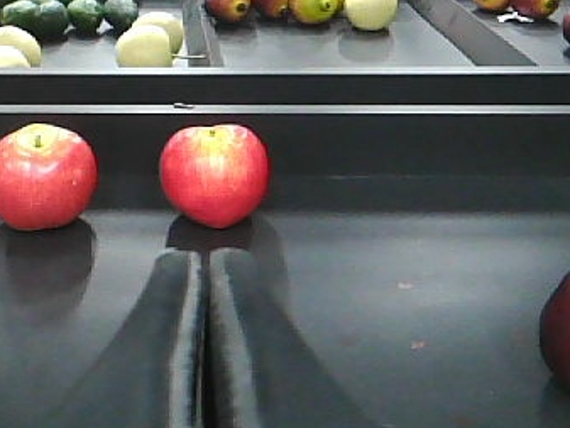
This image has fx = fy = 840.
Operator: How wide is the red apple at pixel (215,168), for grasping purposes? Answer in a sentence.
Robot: The span of the red apple at pixel (215,168) from edge to edge is 95 millimeters.
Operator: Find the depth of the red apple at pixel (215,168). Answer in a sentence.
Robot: The red apple at pixel (215,168) appears at a camera distance of 721 millimeters.
